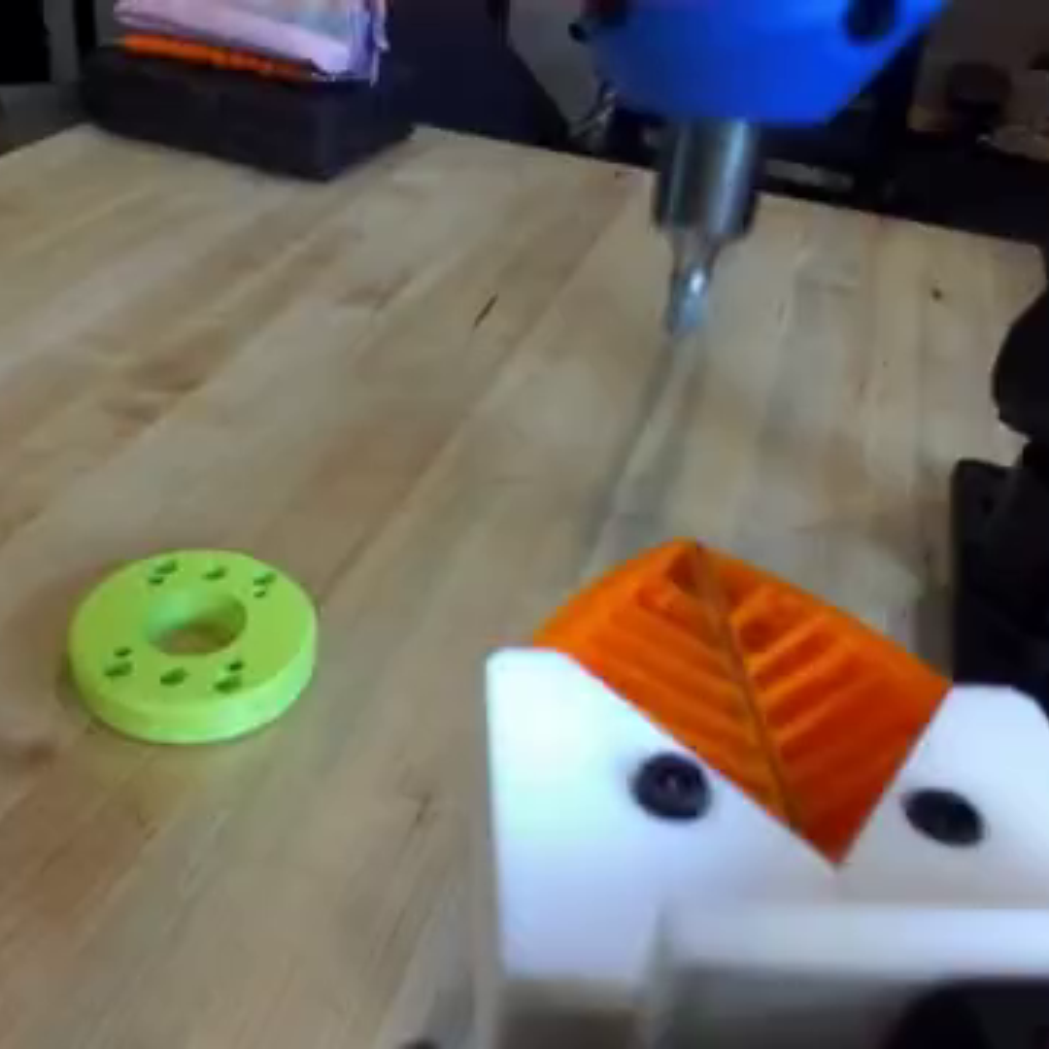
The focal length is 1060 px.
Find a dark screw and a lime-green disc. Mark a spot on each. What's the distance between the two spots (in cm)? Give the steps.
Dark screw: at (668, 776), depth ≈ 11.7 cm
Lime-green disc: at (196, 625), depth ≈ 40.8 cm
Gap across the image ≈ 11.7 cm
Depth gap = 40.8 - 11.7 = 29.1 cm
Distance = sqrt(gap across the image^2 + depth gap^2) = sqrt(11.7^2 + 29.1^2) = 31.4 cm
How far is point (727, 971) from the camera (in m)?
0.086
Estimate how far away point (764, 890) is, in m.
0.103
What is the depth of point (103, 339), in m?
0.608
